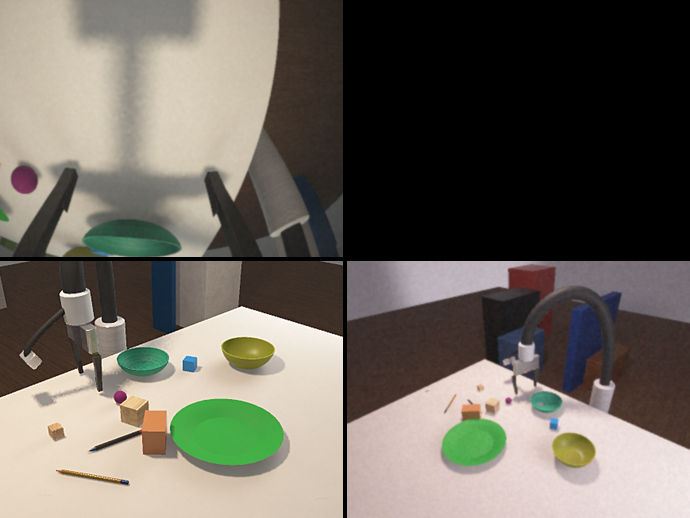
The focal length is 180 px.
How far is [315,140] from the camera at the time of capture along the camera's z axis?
1.407 meters

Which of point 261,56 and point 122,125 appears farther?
point 122,125

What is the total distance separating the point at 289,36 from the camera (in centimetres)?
80.3

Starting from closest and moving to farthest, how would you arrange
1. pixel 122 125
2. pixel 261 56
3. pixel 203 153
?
1. pixel 261 56
2. pixel 122 125
3. pixel 203 153

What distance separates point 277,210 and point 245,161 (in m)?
0.248

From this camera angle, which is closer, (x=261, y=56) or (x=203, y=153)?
(x=261, y=56)

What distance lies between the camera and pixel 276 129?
123.9cm

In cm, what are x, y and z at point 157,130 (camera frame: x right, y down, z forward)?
(-0.9, 0.1, 11.4)

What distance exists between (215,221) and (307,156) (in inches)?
75.21

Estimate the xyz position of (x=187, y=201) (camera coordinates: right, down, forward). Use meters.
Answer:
(0.018, 0.075, 0.179)

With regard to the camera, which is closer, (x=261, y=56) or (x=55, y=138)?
(x=261, y=56)

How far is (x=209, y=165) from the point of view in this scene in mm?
141

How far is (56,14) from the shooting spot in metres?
0.063

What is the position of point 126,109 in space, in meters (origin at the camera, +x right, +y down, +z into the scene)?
(-0.026, -0.011, 0.102)

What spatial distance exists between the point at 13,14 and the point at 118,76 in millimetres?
71

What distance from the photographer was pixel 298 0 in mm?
663

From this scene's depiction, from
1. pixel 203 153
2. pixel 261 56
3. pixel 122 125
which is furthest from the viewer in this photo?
pixel 203 153

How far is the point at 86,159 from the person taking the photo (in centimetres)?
12.8

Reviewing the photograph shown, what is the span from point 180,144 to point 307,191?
2.270 meters

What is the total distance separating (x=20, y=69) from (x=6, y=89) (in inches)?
0.92

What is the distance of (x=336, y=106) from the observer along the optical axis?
1167 millimetres

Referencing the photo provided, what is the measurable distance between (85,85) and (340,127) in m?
2.232

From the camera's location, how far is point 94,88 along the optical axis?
0.091 meters
